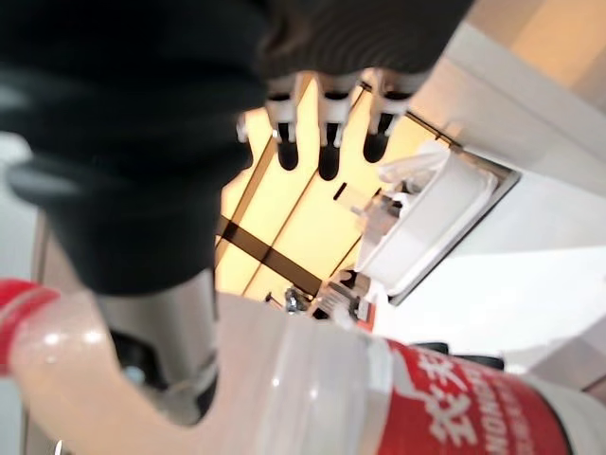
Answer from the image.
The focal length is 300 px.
I wonder if point (274,103) is further away from the camera than point (475,410).
A: Yes
B: No
Answer:
A
What depth does the camera see point (410,186) at?
A: 0.695 m
B: 1.015 m
Answer:
A
How far away from the viewer does point (559,299) sit?
A: 1.238 m
B: 0.564 m
C: 0.257 m
Answer:
C
Tell me how far into the scene point (433,316) sits, measured from the camera.
A: 1.107 m
B: 0.686 m
C: 0.263 m
D: 0.425 m
Answer:
D
depth of point (442,276)
A: 0.461 m
B: 0.218 m
C: 0.971 m
Answer:
A
Guess how far point (401,166) is from the lens.
A: 0.668 m
B: 0.374 m
C: 0.209 m
D: 1.192 m
Answer:
A
